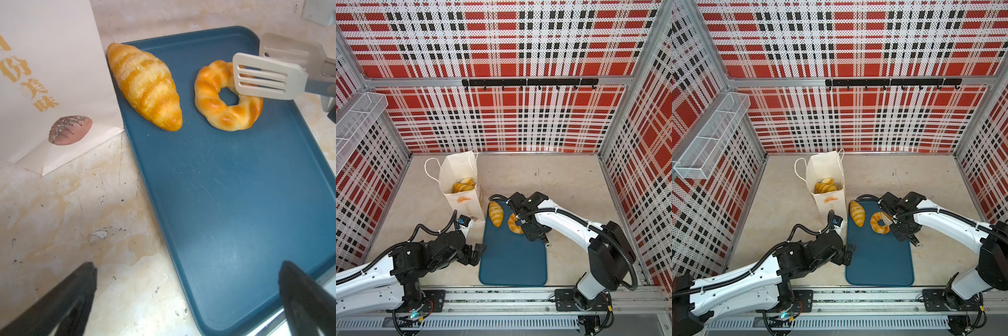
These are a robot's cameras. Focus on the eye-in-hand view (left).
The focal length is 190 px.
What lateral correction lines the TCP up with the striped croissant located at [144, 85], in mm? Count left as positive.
48
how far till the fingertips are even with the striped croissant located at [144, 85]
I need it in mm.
179
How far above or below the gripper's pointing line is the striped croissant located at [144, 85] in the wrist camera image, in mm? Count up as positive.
67
